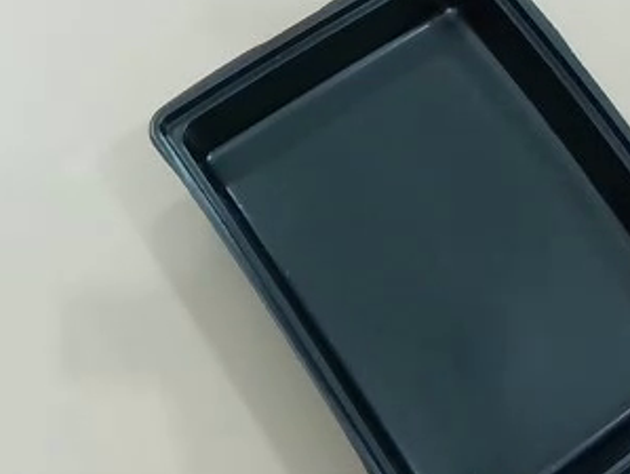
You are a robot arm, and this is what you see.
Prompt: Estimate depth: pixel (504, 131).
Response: ~28 centimetres.

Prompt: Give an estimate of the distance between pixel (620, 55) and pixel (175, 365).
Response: ~21 centimetres.

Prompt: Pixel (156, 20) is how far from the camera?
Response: ~30 centimetres.

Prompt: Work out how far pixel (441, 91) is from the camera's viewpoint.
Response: ~28 centimetres.

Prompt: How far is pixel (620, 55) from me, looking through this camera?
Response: ~28 centimetres.

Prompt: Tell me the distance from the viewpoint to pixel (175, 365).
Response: ~26 centimetres.

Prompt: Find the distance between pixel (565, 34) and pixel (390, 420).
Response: ~16 centimetres.

